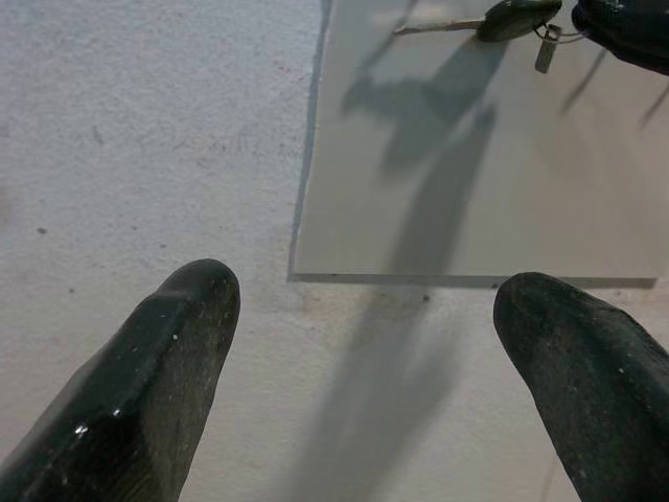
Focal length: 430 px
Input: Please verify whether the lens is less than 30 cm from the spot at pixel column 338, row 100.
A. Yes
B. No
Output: A
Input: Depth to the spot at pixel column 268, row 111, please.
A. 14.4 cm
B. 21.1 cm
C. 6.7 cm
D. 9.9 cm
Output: B
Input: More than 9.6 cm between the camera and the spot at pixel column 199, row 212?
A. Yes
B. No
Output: A
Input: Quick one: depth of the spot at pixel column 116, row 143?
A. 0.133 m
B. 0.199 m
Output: B
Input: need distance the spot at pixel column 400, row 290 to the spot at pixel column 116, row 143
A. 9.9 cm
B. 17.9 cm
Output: B
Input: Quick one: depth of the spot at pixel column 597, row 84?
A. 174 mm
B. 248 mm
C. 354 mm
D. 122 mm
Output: B
